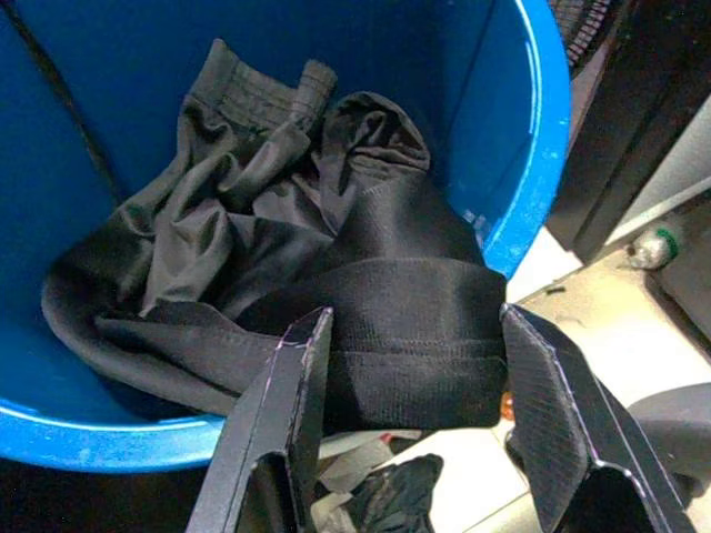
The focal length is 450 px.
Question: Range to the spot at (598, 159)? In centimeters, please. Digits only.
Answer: 69.5

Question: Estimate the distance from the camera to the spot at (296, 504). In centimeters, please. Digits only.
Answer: 7.3

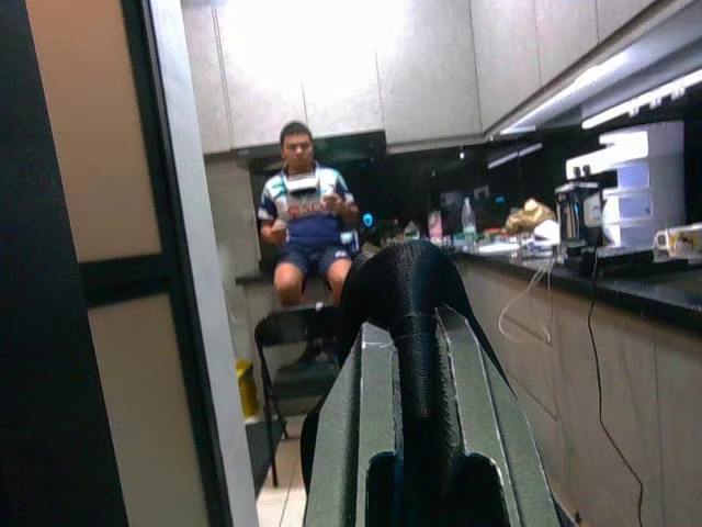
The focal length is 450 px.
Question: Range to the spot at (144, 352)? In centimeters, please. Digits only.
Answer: 88.0

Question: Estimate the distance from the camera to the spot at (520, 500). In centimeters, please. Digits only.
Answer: 6.3

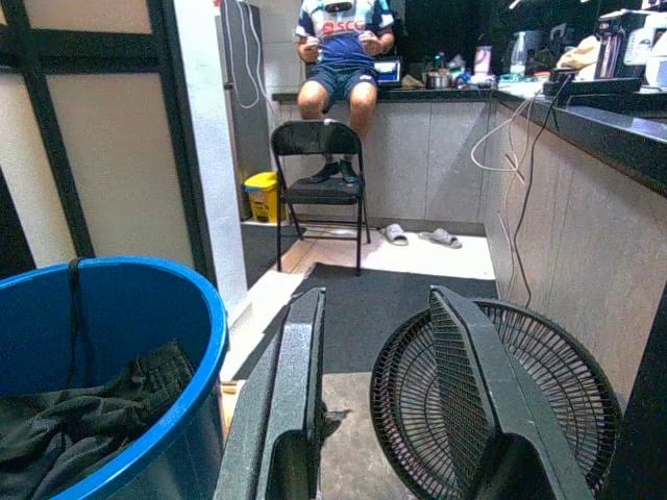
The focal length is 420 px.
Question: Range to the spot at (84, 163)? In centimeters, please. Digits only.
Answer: 95.3

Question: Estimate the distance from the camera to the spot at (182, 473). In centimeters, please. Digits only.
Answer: 29.7

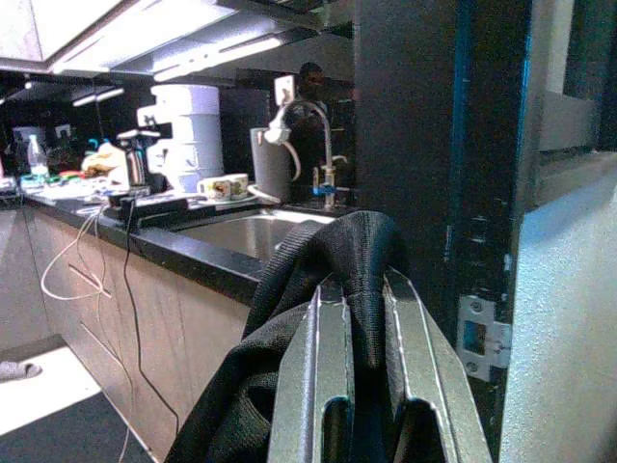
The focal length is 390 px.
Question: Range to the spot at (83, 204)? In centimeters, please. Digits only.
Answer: 134.3

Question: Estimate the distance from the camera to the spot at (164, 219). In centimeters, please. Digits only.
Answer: 104.1

